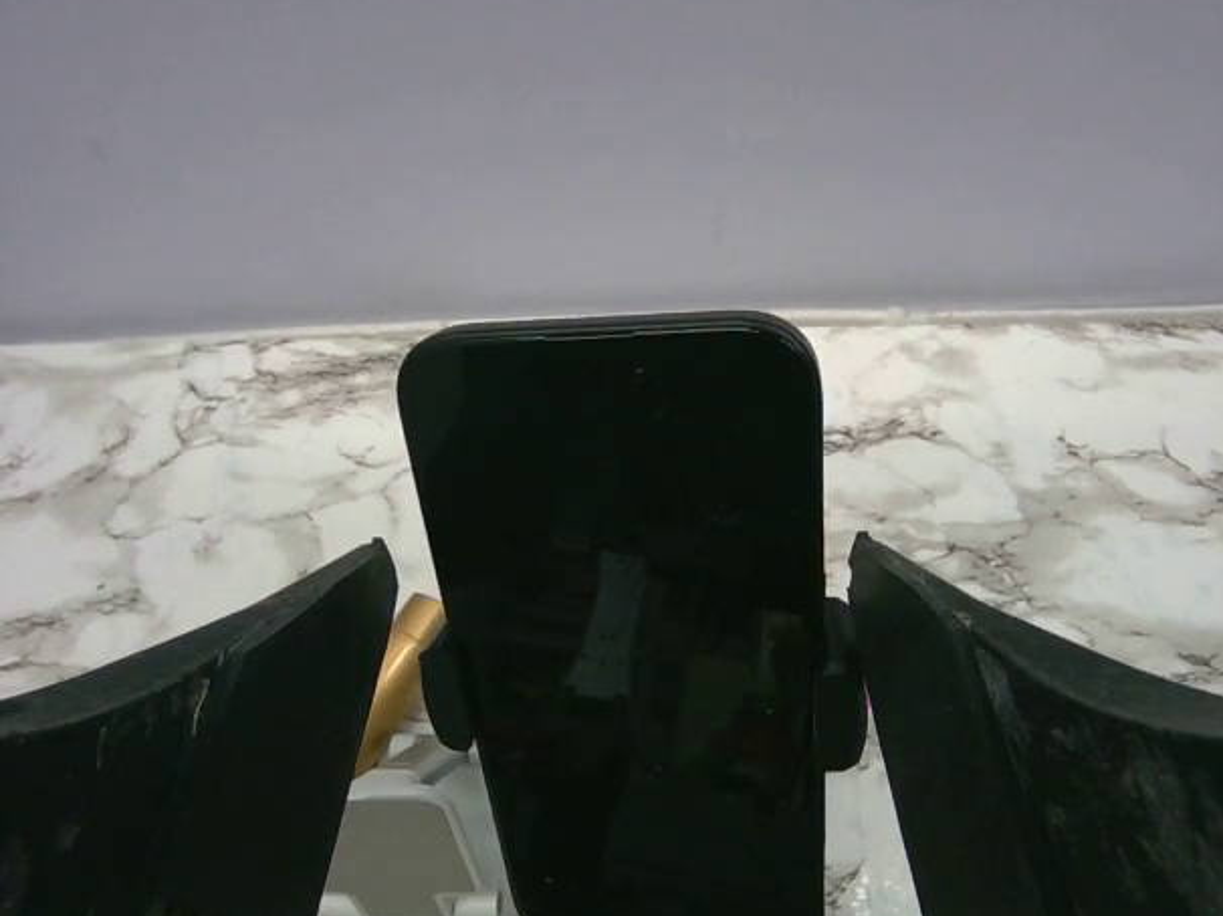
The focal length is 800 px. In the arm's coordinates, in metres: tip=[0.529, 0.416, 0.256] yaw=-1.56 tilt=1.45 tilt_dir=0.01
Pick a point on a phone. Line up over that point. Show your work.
Phone: pixel (616, 471)
Spot straight below the gripper: (618, 565)
Offset right in the image ≈ 0.002 m
Offset up in the image ≈ 0.006 m
Image right, in the arm's axes = (cos(yaw), sin(yaw)) = (cos(-1.56), sin(-1.56)) = (0.011, -1.000)
Image up, in the arm's axes = (-sin(yaw), cos(yaw)) = (1.000, 0.011)
Move = offset right * image right + offset up * image up = 0.002 * (0.011, -1.000) + 0.006 * (1.000, 0.011) = (0.006, -0.002) m
New position = tip + move = (0.529, 0.416) + (0.006, -0.002) = (0.535, 0.414) m
Distance to move = sqrt(0.006^2 + (-0.002)^2) = 0.006 m
Already lined up (within 0.02 m)? 0.006 < 0.02, so yes
